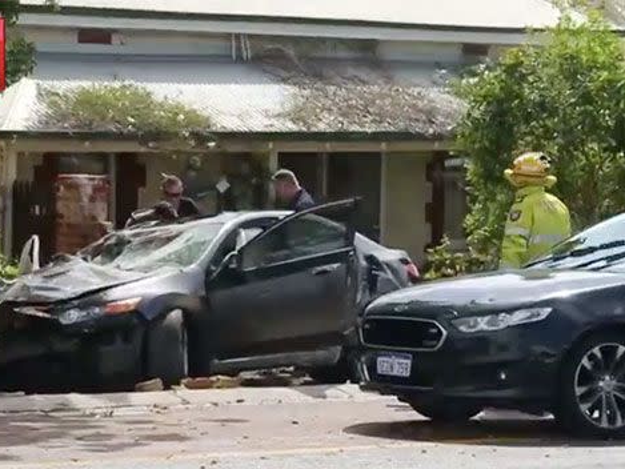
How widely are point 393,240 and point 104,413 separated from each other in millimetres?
13851

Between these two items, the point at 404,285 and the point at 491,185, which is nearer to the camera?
the point at 404,285

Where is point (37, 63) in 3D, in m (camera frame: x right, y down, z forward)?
(-3.50, -2.18, 24.12)

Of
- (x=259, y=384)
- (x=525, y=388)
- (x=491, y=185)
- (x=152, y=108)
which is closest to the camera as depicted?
(x=525, y=388)

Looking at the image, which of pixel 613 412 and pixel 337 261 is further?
pixel 337 261

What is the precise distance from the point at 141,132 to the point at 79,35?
2.80m

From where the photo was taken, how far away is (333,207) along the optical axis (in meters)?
15.8

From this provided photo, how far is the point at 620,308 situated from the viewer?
464 inches

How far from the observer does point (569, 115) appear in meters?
18.5

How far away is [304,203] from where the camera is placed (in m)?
16.8

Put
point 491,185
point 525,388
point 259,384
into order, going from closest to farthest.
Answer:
point 525,388 < point 259,384 < point 491,185

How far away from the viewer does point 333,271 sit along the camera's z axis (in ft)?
52.1

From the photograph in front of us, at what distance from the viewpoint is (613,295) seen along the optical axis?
11.9 m

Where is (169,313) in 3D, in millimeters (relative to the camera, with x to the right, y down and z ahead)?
(-1111, 618, 14753)

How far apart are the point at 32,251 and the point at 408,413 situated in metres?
5.56

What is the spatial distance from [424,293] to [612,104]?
6.70 m

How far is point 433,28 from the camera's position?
88.6ft

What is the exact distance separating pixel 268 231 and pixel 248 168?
950cm

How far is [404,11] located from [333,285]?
482 inches

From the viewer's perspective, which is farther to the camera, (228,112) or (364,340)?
(228,112)

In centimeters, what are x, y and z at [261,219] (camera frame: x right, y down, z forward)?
(-43, -13, 1594)

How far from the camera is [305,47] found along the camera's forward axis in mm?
26406

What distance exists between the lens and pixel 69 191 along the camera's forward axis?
20.5 metres
